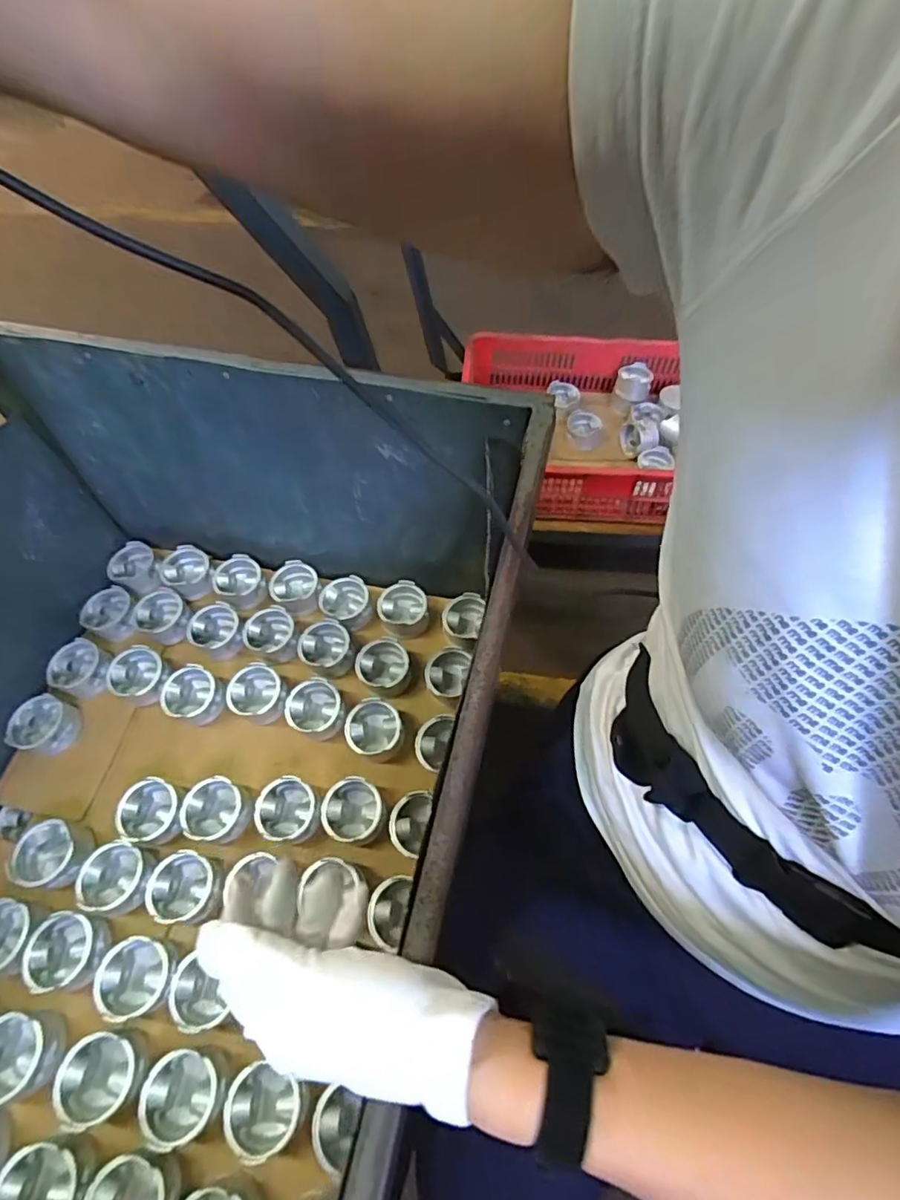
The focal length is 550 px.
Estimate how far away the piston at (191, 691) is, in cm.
83.9
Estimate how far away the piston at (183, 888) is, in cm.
69.5
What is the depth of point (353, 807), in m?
0.713
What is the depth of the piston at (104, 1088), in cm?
60.8
